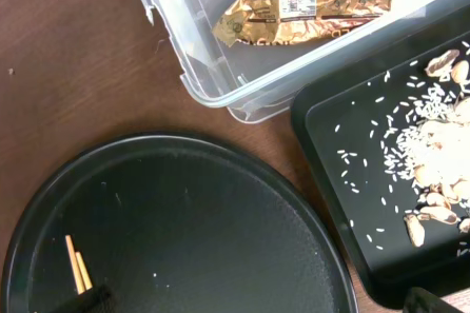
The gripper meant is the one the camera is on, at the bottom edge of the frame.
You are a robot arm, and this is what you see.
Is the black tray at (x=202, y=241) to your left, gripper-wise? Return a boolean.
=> True
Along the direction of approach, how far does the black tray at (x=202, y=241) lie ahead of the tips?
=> About 0.199 m along the axis.
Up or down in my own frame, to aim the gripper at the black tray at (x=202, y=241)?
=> It's down.
